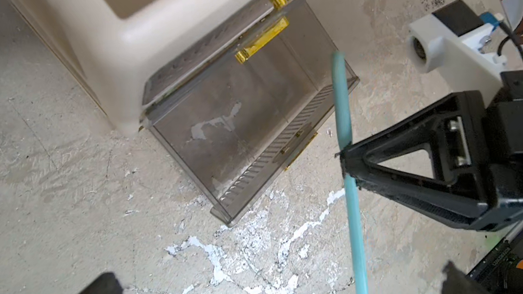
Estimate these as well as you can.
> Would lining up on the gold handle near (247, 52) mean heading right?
no
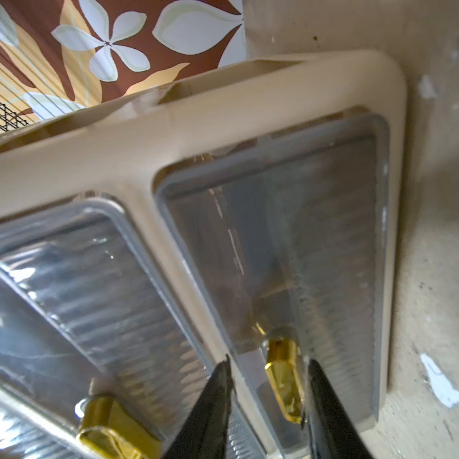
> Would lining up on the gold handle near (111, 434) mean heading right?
no
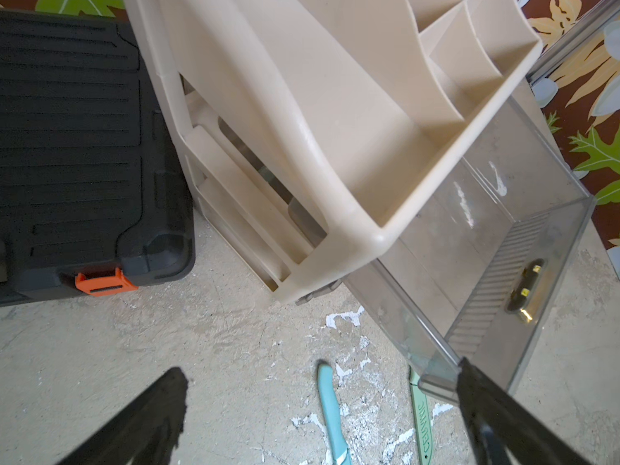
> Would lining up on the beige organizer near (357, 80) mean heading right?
yes
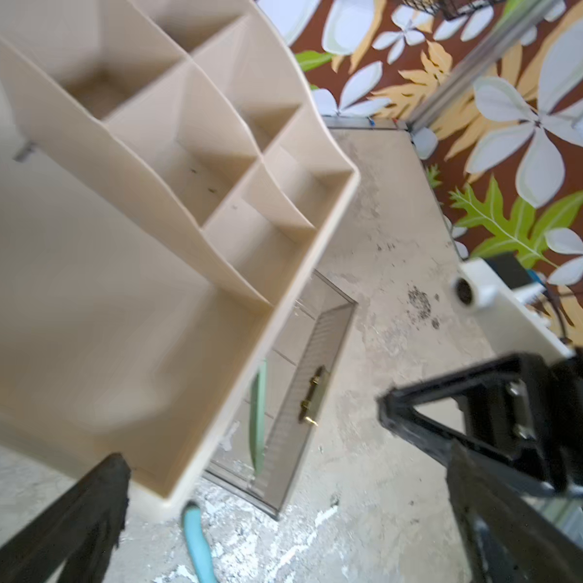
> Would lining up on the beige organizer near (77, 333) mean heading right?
no
